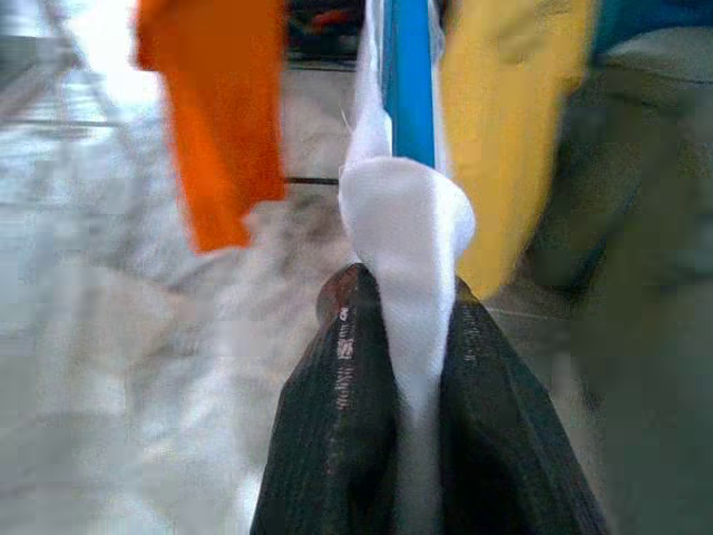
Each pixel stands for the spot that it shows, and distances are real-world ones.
(1) Give me the direct distance from point (392,103) to point (627,69). Round it.
Solution: approximately 90 cm
(2) Q: distance between point (377,219) and point (111,356)? Round it.
Solution: approximately 98 cm
(3) Can you tell how much farther the camera is from point (129,367) than from point (426,201)? Round it.
Solution: approximately 81 cm
(4) How far is point (111,356) from me, looking through this camera? Round it.
Solution: approximately 90 cm
(5) Which is the more distant of point (627,69) and point (377,219)?
Solution: point (627,69)
(6) I'm trying to figure out if point (448,365) or point (392,103) is closer to the camera. Which?
Solution: point (448,365)
(7) Estimate how far point (129,367) lies from point (426,201) in the physical scene. Round it.
Solution: approximately 96 cm
